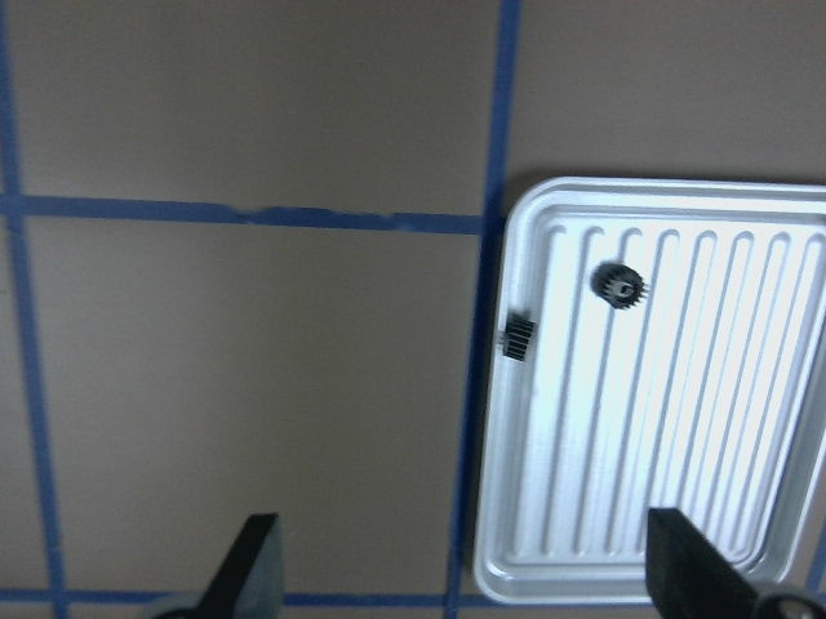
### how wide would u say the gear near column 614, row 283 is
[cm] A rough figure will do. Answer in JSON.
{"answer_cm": 3}

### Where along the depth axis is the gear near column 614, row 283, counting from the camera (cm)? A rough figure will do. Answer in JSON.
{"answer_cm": 31}

